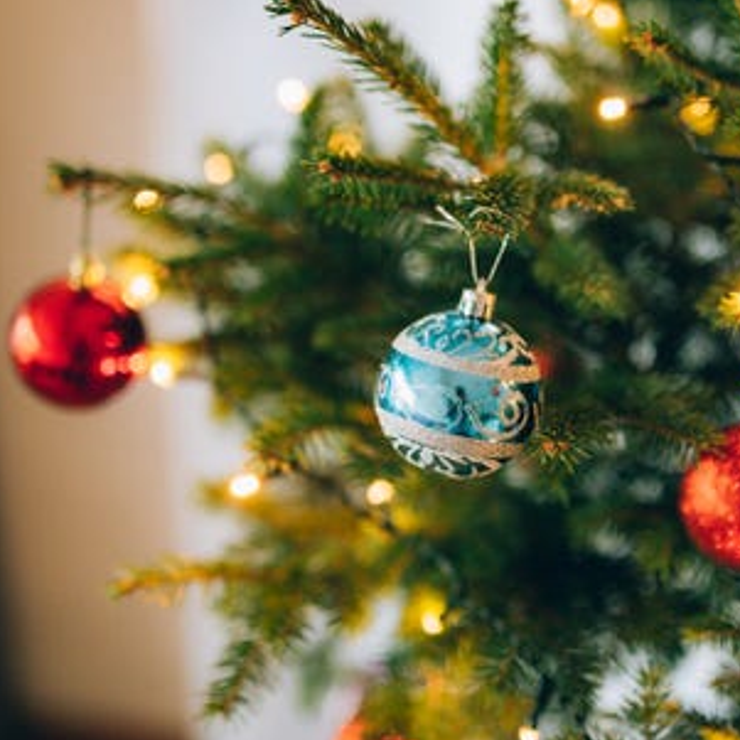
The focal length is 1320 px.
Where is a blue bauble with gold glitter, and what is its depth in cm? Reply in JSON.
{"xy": [458, 392], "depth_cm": 47.3}
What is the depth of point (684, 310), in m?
0.628
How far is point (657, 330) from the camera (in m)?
0.629
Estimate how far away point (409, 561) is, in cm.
63.7
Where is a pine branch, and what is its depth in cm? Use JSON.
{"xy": [502, 84], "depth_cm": 53.7}
